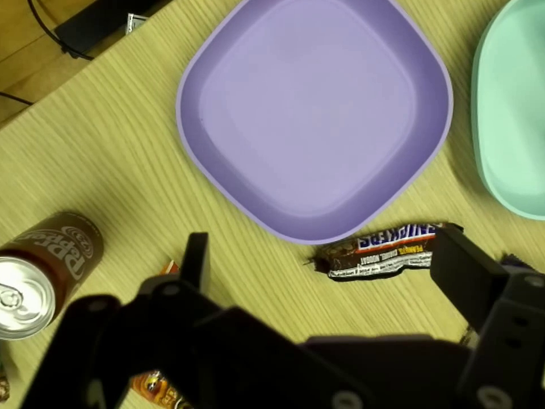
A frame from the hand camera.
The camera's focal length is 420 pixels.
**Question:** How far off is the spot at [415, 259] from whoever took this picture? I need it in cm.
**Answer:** 35.6 cm

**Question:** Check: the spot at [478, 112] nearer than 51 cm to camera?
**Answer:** yes

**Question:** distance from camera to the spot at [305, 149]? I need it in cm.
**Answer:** 34.1 cm

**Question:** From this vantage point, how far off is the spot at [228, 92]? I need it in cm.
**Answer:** 32.4 cm

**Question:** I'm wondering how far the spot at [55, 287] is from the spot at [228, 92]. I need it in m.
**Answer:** 0.187 m

